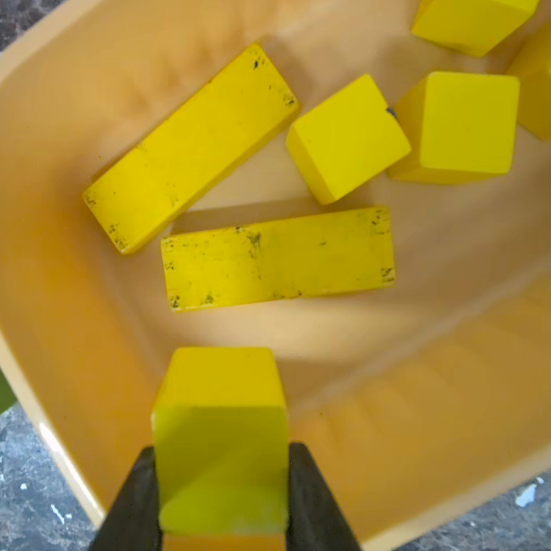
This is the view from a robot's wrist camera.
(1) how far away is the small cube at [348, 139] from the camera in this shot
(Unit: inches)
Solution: 5.0 in
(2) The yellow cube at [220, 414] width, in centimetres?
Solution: 2.9 cm
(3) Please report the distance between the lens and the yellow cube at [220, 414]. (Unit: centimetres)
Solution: 8.0 cm
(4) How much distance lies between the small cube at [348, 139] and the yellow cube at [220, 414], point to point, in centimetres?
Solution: 9.4 cm
